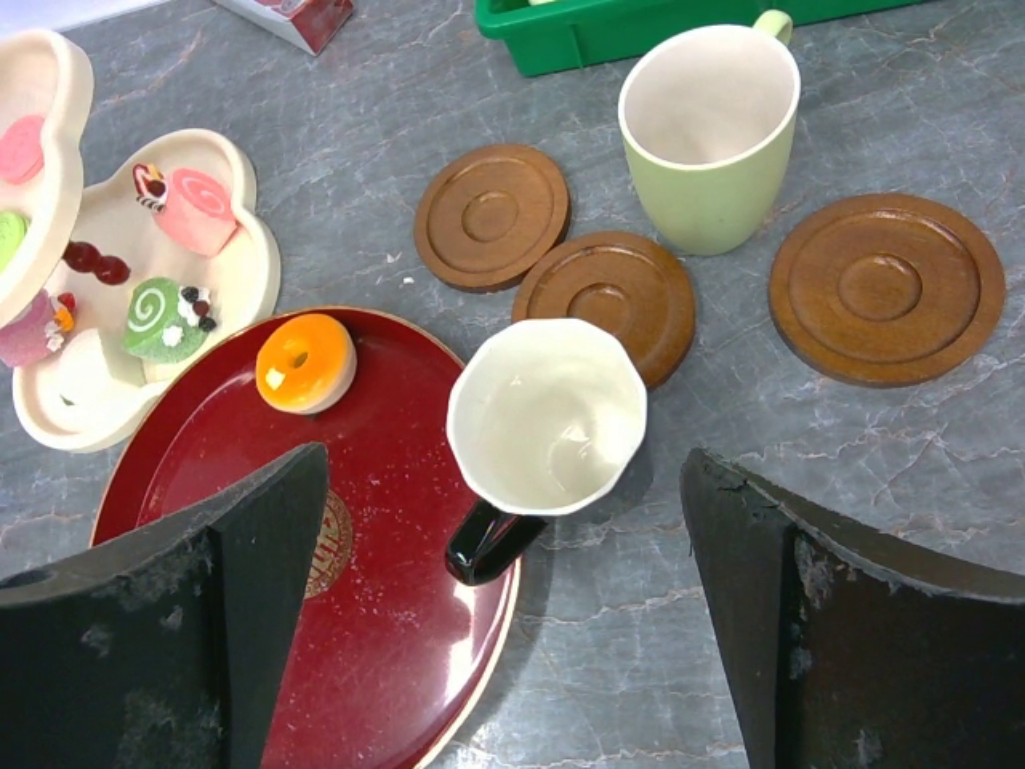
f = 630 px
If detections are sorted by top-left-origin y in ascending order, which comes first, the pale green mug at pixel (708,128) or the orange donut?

The pale green mug

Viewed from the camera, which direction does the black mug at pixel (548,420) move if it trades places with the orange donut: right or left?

Left

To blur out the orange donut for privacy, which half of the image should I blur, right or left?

Left

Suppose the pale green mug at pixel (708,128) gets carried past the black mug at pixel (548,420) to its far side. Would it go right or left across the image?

Left

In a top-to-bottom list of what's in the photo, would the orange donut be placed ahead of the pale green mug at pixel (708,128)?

No

